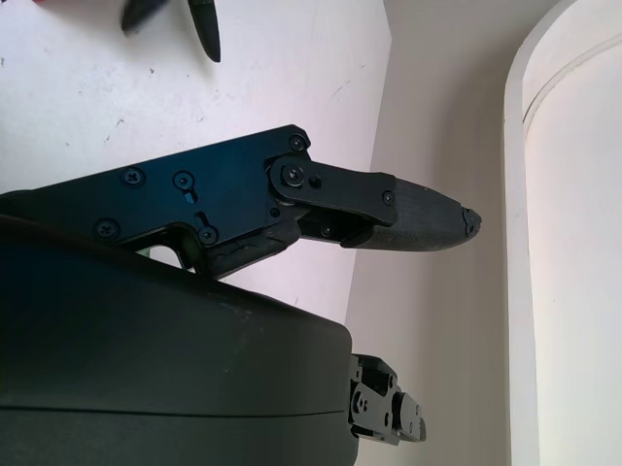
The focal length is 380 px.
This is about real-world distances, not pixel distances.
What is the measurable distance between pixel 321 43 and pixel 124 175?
0.540m

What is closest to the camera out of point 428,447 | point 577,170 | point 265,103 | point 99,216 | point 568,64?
point 99,216

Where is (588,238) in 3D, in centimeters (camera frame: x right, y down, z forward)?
(52.7, 0.8, 74.0)

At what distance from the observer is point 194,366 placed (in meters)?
0.061

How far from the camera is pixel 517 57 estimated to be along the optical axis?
811mm

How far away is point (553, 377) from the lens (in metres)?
0.657

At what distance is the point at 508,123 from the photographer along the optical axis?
73.5 centimetres

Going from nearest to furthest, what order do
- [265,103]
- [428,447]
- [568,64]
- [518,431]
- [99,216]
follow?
[99,216]
[265,103]
[518,431]
[428,447]
[568,64]

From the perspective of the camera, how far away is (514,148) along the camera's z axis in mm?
706

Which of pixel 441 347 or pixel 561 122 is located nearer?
pixel 441 347

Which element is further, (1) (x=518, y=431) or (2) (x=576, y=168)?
(2) (x=576, y=168)

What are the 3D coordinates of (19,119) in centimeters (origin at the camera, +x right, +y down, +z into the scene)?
(-15.1, -5.8, 19.1)

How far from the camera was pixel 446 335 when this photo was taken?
702mm

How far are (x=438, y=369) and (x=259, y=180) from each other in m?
0.688

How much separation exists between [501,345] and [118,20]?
70.9 cm

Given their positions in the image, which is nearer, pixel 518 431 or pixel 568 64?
pixel 518 431

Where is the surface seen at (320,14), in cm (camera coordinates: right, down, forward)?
(0.2, -31.3, 53.8)

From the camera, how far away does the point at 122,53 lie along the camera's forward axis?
245 millimetres

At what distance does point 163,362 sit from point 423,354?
2.315 feet

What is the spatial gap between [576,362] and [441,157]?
0.470 m

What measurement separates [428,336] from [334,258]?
0.238m

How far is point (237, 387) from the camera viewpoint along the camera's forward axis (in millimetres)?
66

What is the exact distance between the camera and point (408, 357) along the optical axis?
0.702 meters
